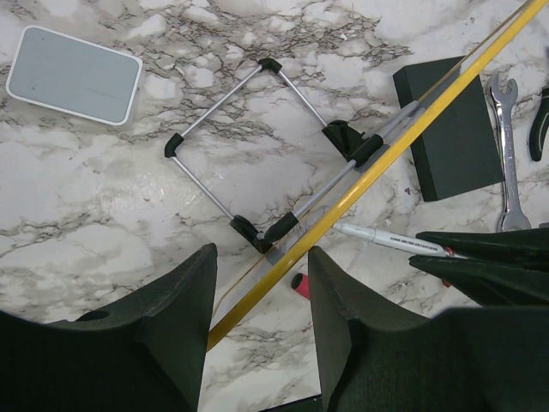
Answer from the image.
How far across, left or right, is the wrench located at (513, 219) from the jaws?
Around 0.312 meters to the right.
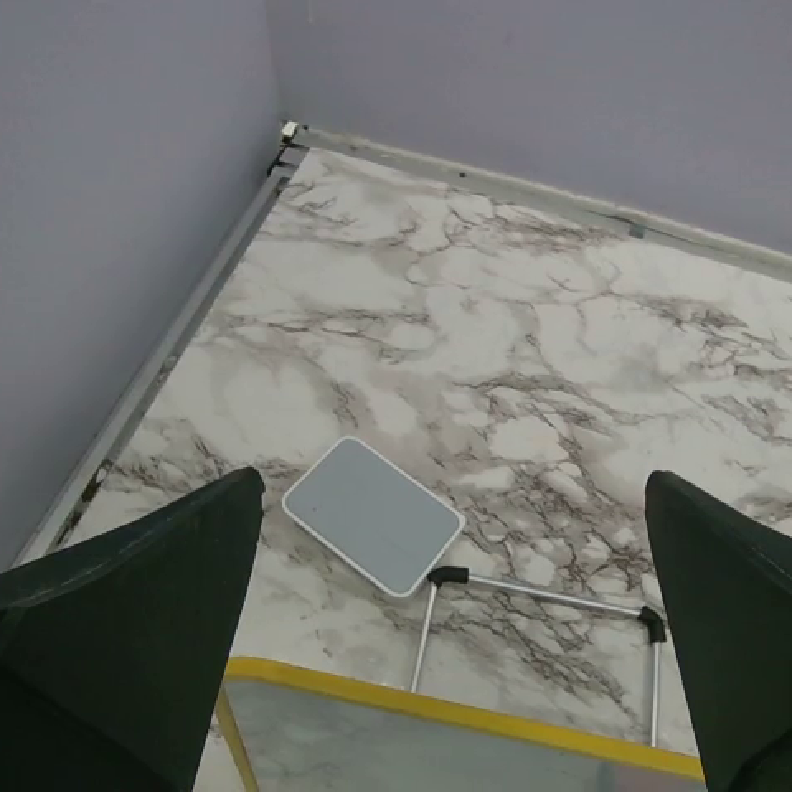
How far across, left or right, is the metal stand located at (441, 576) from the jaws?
Around 0.019 meters to the left.
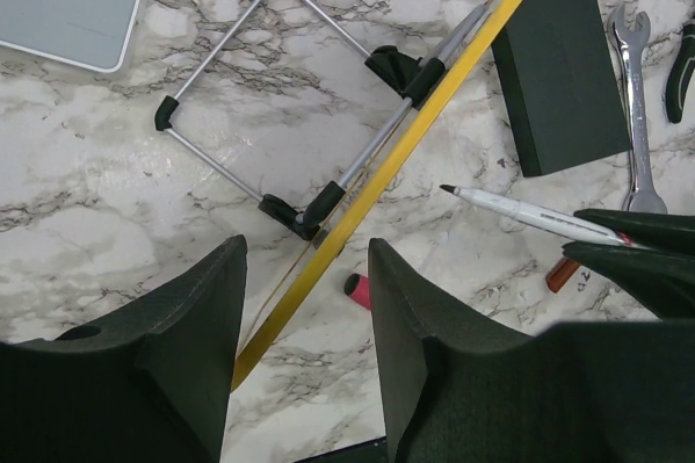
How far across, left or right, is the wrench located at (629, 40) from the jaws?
Around 0.296 meters to the right.
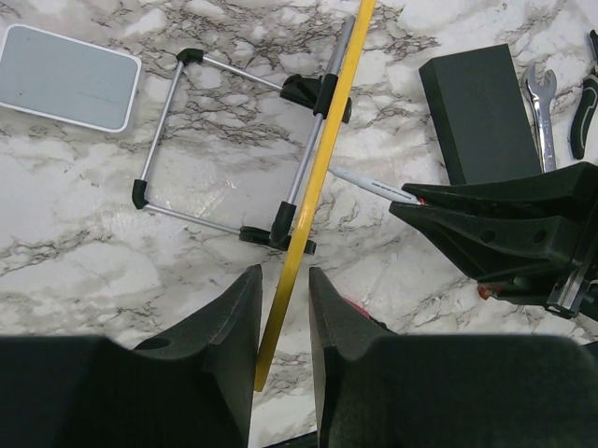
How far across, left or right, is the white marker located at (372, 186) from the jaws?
Around 0.059 meters to the right.
